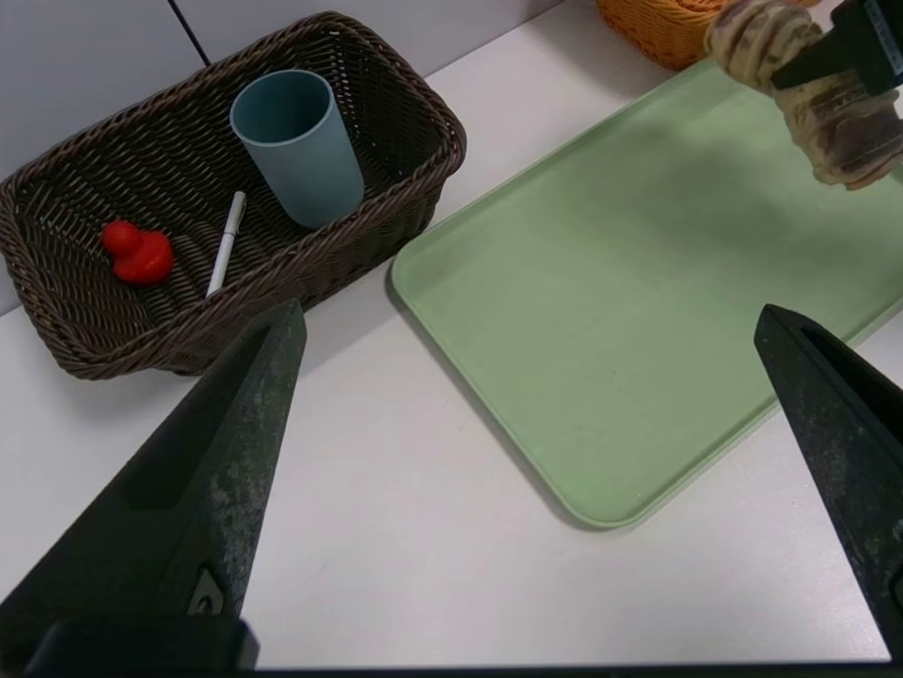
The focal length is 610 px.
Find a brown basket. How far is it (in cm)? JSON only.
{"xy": [403, 201], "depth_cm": 39.9}
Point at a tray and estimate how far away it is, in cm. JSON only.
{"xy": [638, 311], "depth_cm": 44.7}
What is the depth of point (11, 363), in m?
0.493
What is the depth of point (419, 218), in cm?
46.3
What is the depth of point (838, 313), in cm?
42.9
